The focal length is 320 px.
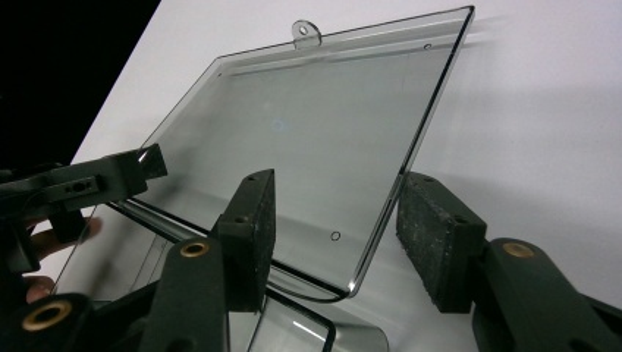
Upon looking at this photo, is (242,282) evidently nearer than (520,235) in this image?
Yes

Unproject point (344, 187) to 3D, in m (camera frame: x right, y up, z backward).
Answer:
(0.015, -0.005, -0.141)

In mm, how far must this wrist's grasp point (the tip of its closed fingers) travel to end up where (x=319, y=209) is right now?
35

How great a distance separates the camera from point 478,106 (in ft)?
0.41

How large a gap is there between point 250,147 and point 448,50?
11.6 centimetres

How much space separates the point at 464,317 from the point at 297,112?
126mm

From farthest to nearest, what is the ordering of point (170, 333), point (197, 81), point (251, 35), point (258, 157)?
point (197, 81) > point (251, 35) > point (258, 157) > point (170, 333)

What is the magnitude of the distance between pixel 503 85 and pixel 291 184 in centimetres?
10.1

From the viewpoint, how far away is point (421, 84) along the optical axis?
5.44 inches

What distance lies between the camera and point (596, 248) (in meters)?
0.09

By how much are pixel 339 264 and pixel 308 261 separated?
0.053 feet

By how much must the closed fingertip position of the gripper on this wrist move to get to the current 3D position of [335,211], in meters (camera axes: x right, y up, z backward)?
(0.002, -0.009, -0.026)

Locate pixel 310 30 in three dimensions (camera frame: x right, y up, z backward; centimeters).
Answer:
(0.0, 9.1, -19.9)

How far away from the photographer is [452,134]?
12.6 centimetres

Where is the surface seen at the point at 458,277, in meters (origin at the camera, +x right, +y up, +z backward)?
(0.032, -0.022, -0.069)

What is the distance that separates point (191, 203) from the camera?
0.20 m

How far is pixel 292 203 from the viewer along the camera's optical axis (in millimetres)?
155

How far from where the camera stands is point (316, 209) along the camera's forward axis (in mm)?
147

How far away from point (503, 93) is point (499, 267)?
8.6cm

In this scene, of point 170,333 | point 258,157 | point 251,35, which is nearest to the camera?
point 170,333

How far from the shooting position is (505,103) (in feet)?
0.39

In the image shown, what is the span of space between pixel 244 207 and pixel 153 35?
44.7cm

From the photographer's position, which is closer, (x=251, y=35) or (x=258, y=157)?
(x=258, y=157)

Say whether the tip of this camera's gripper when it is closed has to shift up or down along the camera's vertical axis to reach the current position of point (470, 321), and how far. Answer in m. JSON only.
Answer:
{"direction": "down", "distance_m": 0.039}

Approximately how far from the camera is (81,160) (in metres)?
0.40

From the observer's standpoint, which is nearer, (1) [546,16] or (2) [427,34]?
(1) [546,16]

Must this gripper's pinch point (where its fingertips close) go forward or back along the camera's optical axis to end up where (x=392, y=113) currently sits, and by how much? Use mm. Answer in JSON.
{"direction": "forward", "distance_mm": 26}
